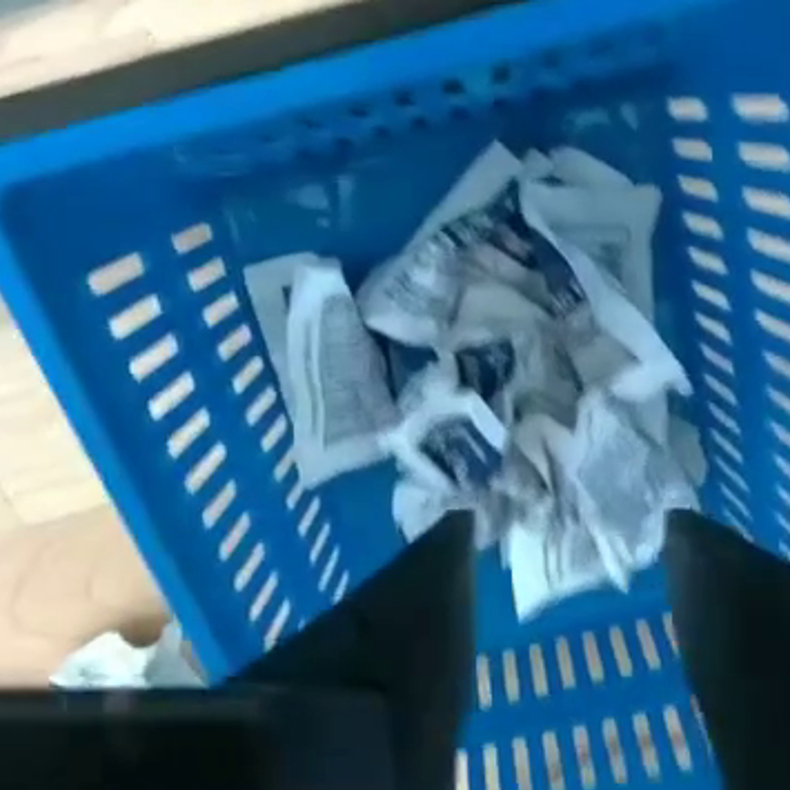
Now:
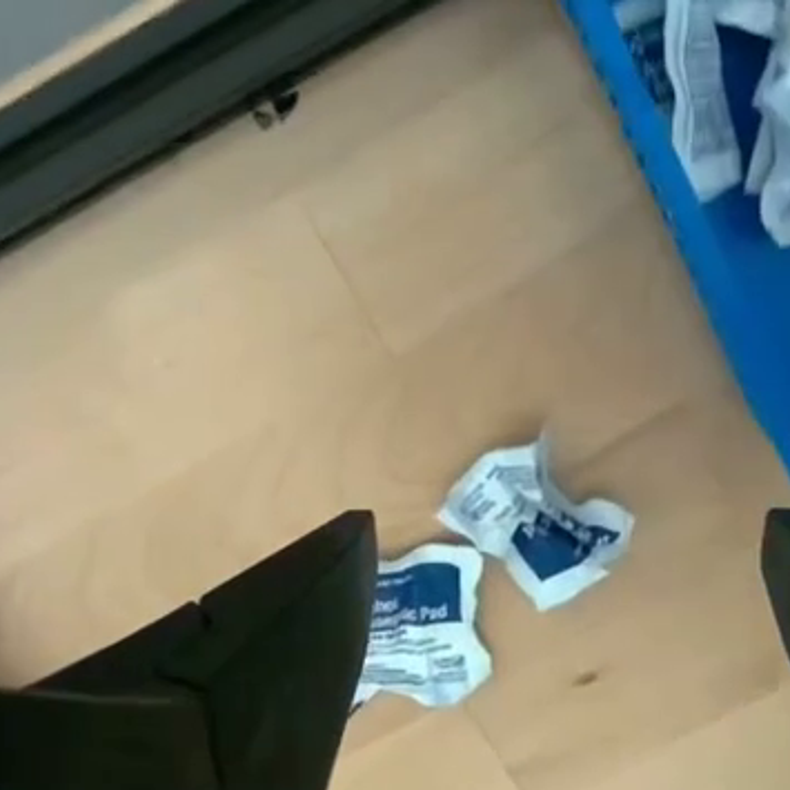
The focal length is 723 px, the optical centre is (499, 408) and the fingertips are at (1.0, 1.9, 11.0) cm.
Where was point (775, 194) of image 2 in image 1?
[407, 497]
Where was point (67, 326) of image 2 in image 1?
out of view
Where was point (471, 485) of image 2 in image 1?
[90, 656]
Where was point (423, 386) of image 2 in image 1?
[52, 558]
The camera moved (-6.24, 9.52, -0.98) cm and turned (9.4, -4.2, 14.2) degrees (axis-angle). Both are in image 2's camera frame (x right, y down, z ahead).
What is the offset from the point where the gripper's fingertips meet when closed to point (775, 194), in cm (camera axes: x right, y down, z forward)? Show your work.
In image 1: (407, 497)
Lens distortion: small
With the camera's turn undone = (407, 497) rotated by (-9.4, 4.2, -14.2) degrees = (498, 633)
Parallax in y = 633 - 194 = 439 px
Pixels from centre = 633 - 408 = 225 px
Depth = (focal length × move down - pixels from centre × move ahead) / parallax = (723 × 9.52 - 225 × (-0.98)) / 439 = (6882.96 - (-220.5)) / 439 = 7103.46 / 439 = 16.2 cm
Right of the camera = (x - centre x) × depth / focal length = (775 - 499) × 16.2 / 723 = 6.2 cm
Down from the camera = (y - centre y) × depth / focal length = (194 - 408) × 16.2 / 723 = -4.8 cm
Offset = (right, down, depth) - fingertips = (6.2, -4.8, 16.2) - (1.0, 1.9, 11.0) = (5.2, -6.7, 5.2) cm
Would the fingertips close on that exact spot? no
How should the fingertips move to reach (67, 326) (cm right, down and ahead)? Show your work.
In image 1: out of view, so can't triangulate
Depth by eye ≈ 17.5 cm
Right of the camera = (x - centre x) × depth / focal length = (67 - 499) × 17.5 / 723 = -10.5 cm
Down from the camera = (y - centre y) × depth / focal length = (326 - 408) × 17.5 / 723 = -2.0 cm
Offset = (right, down, depth) - fingertips = (-10.5, -2.0, 17.5) - (1.0, 1.9, 11.0) = (-11.5, -3.9, 6.5) cm
Would the fingertips close on that exact spot? no
